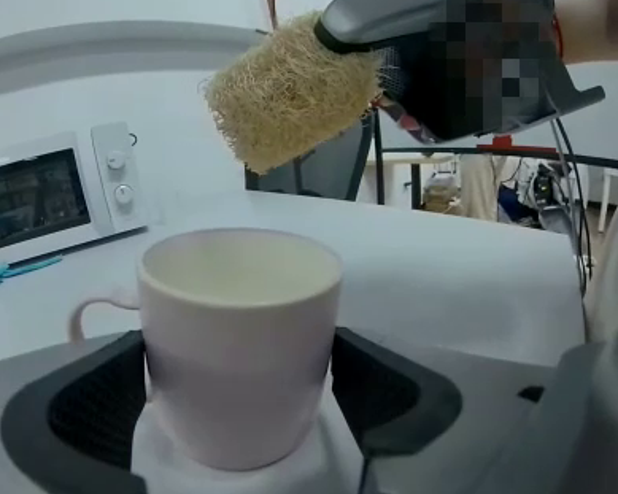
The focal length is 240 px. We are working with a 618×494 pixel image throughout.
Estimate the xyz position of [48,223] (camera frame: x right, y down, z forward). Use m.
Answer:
(-0.499, -0.030, 0.289)

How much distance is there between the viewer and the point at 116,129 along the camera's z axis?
13.35 inches

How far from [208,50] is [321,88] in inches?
45.57

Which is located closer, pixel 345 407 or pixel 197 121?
pixel 345 407

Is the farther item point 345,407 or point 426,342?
point 426,342

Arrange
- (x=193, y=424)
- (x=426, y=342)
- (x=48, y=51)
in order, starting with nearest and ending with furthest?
1. (x=193, y=424)
2. (x=426, y=342)
3. (x=48, y=51)

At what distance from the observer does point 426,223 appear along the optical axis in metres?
0.382

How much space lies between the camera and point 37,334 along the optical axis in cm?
13.8

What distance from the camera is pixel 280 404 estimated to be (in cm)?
7.0

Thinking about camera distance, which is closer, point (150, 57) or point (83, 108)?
point (83, 108)

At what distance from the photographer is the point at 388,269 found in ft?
0.866

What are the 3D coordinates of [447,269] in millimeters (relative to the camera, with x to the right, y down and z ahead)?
(145, 25, 252)

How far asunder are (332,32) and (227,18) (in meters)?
1.105

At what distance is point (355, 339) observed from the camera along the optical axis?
8.5cm

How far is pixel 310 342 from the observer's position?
72mm

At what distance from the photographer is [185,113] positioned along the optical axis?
810 mm

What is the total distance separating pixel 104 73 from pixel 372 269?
1.084 m

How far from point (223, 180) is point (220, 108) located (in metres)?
1.007

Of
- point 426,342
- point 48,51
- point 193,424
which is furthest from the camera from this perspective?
point 48,51

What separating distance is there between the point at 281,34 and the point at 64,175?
1.630 ft

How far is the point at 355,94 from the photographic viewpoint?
0.102 meters

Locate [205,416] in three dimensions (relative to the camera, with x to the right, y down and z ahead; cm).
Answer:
(-2.9, 5.5, 6.4)

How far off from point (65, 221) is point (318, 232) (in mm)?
492
